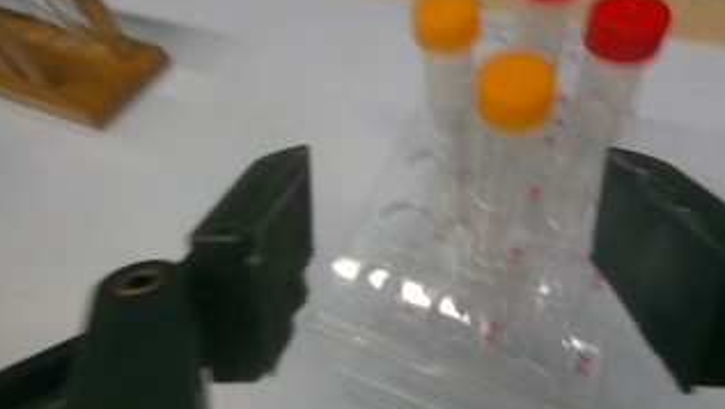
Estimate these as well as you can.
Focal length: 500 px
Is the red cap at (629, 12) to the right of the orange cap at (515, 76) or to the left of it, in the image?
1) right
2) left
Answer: 1) right
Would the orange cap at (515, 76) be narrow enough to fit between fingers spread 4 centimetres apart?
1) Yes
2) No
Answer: 1) Yes
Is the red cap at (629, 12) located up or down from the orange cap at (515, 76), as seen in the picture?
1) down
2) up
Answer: 2) up
